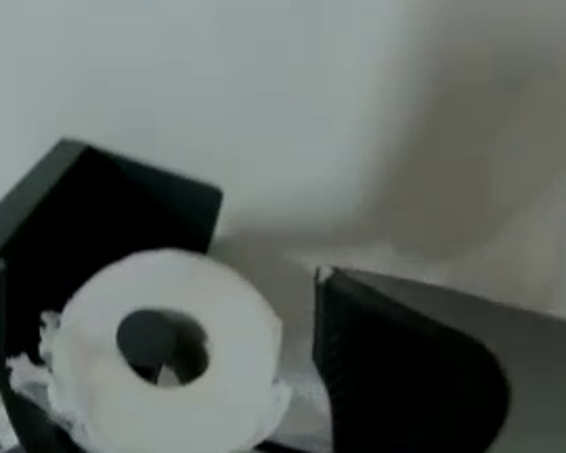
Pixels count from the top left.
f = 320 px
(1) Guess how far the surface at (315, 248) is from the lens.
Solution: 17.8cm
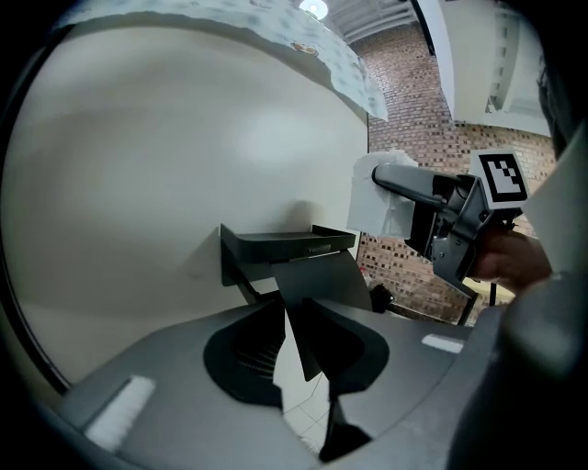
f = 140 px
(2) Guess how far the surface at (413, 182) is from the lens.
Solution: 11.3cm
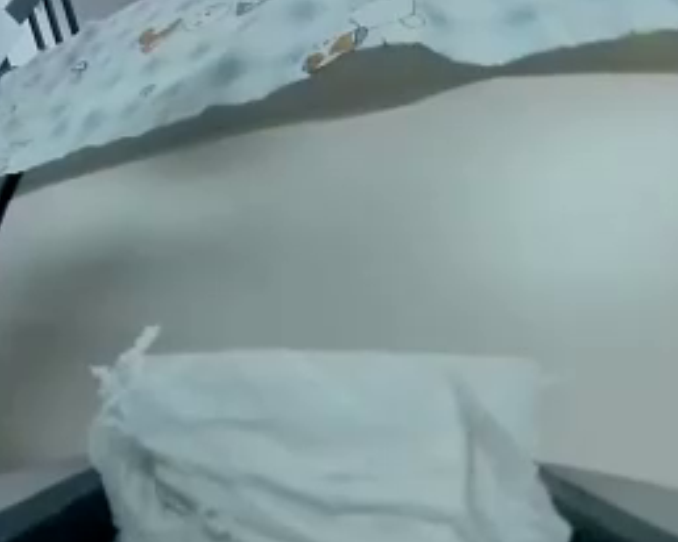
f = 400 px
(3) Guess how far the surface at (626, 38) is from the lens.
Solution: 25.5cm
